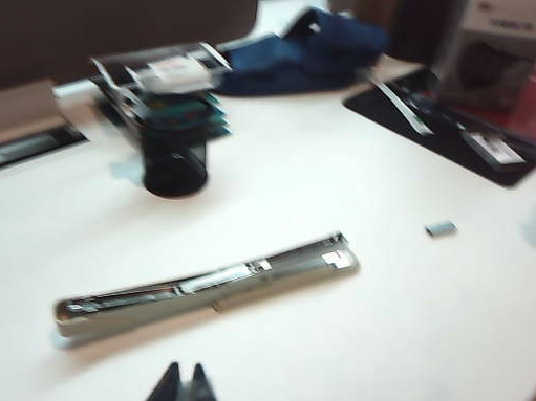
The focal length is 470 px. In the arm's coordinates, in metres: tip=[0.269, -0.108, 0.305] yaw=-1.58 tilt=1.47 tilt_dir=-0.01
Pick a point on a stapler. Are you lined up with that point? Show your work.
Stapler: pixel (202, 287)
Going straight down, the gripper lands: below the picture
Error right in the picture ≈ -0.026 m
Error up in the picture ≈ 0.245 m
Picture right, in the arm's axes = (cos(yaw), sin(yaw)) = (cos(-1.58), sin(-1.58)) = (-0.009, -1.000)
Picture up, in the arm's axes = (-sin(yaw), cos(yaw)) = (1.000, -0.009)
Move = error right × picture right + error up × picture up = -0.026 × (-0.009, -1.000) + 0.245 × (1.000, -0.009) = (0.245, 0.024) m
New position = tip + move = (0.269, -0.108) + (0.245, 0.024) = (0.514, -0.084) m
Distance to move = √(0.245² + 0.024²) = 0.246 m
Lined up (within 0.02 m)? 0.246 ≥ 0.02, so no
